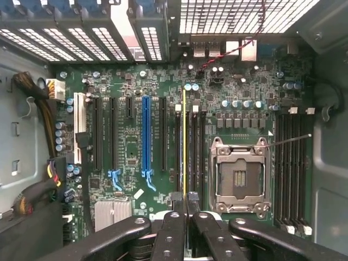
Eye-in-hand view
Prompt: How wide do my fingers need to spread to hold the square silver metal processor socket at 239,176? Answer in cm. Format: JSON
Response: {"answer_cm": 7.8}

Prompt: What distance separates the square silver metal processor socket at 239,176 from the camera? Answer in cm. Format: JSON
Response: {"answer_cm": 26.5}

